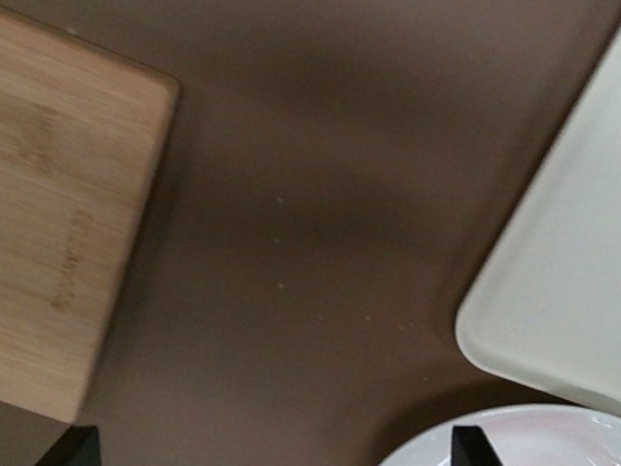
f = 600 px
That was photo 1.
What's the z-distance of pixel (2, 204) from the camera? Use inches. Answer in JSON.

{"answer_in": 12.7}

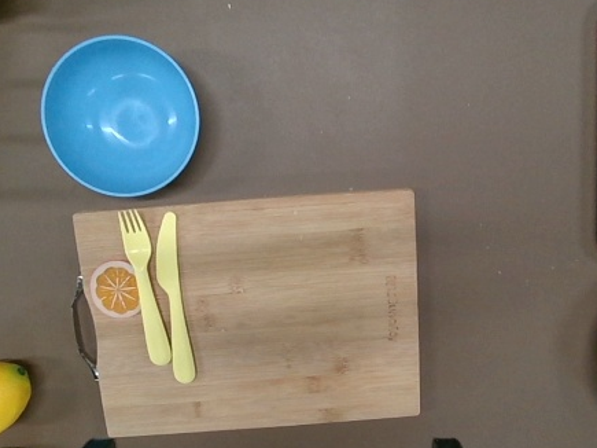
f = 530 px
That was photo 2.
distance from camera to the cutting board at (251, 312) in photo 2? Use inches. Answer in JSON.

{"answer_in": 20.7}

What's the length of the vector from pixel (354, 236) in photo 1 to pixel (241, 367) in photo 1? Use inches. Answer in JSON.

{"answer_in": 4.6}

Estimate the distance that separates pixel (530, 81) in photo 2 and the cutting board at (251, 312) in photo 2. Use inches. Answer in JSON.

{"answer_in": 13.8}

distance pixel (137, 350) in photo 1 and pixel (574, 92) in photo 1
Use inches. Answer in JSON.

{"answer_in": 11.5}

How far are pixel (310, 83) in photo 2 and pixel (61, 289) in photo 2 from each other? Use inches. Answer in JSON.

{"answer_in": 12.7}

